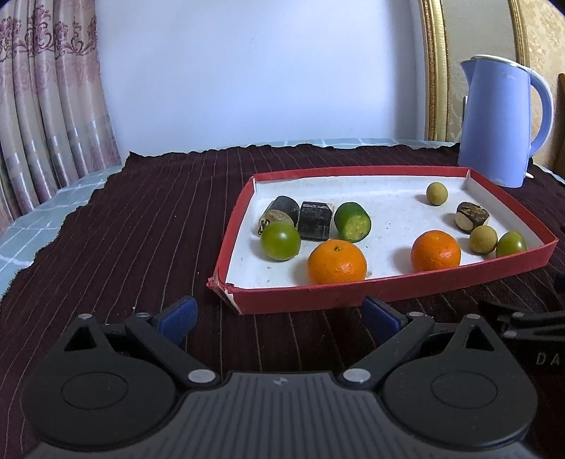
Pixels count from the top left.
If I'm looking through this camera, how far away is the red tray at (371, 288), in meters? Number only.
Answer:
0.164
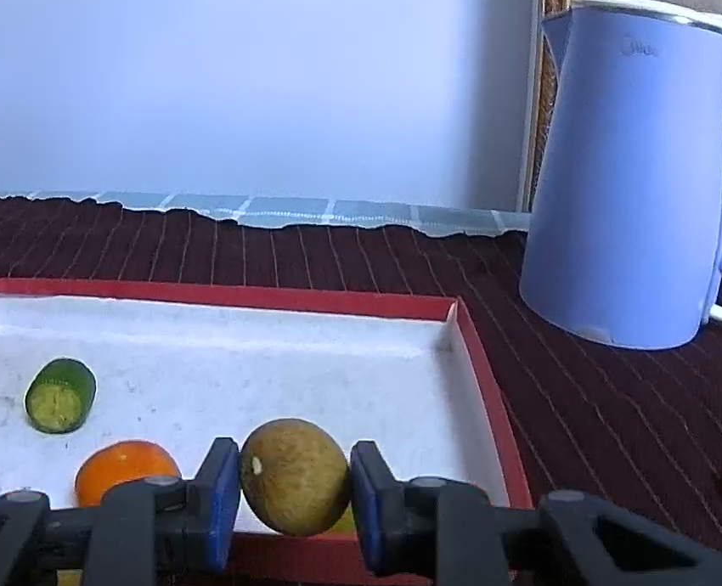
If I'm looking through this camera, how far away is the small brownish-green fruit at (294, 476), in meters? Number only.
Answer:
0.126
